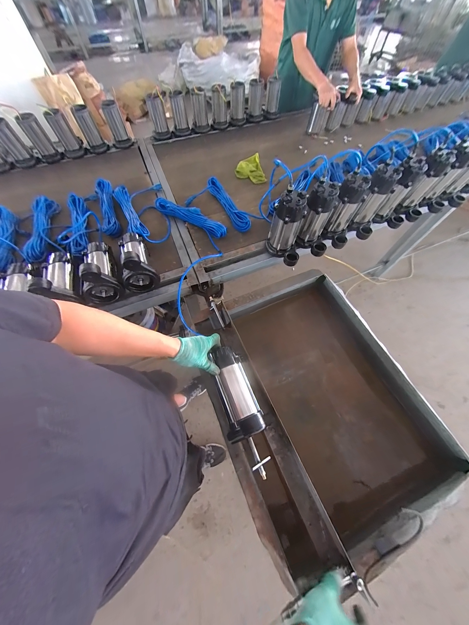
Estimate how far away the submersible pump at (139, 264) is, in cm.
75.2
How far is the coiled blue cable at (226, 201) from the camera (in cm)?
96.6
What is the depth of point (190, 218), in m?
0.882
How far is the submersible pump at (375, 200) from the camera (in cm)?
83.0
